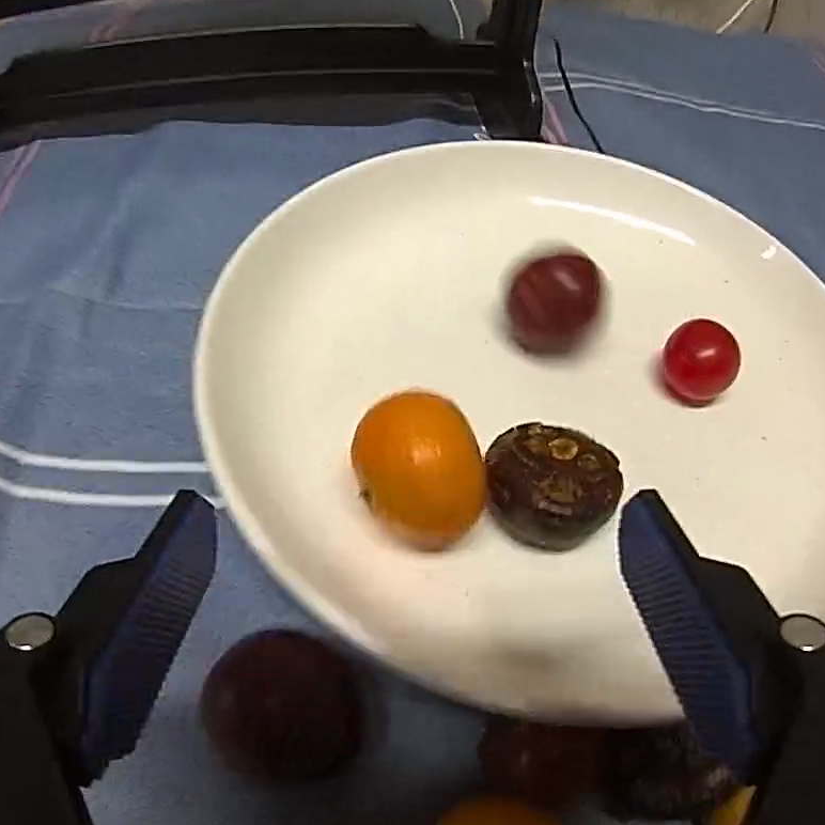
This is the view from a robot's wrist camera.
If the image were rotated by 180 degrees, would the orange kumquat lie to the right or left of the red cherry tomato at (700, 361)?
right
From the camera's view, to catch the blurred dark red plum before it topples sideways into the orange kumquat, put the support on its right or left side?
left
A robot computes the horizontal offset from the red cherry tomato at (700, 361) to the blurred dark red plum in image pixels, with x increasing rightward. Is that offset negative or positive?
negative
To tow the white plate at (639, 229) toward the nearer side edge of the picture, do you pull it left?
no
